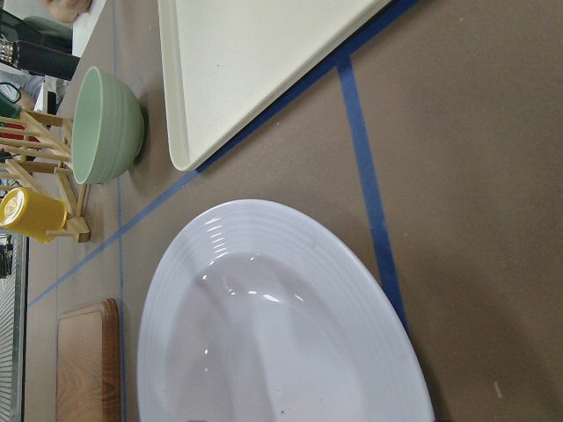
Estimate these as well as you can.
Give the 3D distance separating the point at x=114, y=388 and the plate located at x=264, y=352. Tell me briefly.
I get 0.317 metres.
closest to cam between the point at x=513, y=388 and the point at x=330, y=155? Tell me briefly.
It's the point at x=513, y=388.
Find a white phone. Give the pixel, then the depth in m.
I can't see the white phone here.
